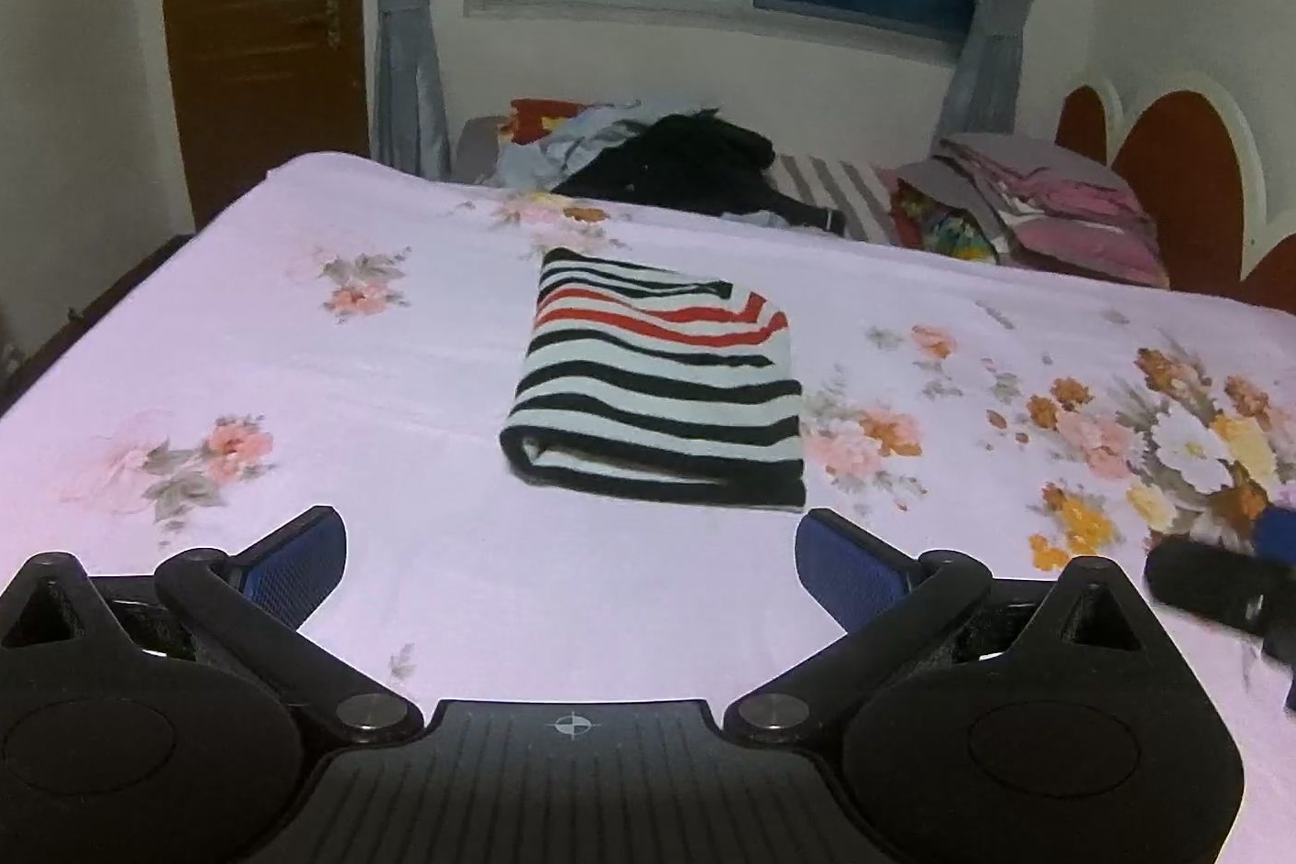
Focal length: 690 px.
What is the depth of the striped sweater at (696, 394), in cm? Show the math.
Actual size ≈ 22.4 cm
Endpoints: (526, 360), (798, 415)
Apparent size = √((798 − 526)² + (415 − 360)²) = 278 px
Distance from the camera = focal length × actual size / apparent size = 690 × 22.4 / 278 = 55.6 cm
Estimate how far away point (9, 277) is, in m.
1.660
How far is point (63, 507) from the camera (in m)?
0.416
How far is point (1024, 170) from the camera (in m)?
1.252
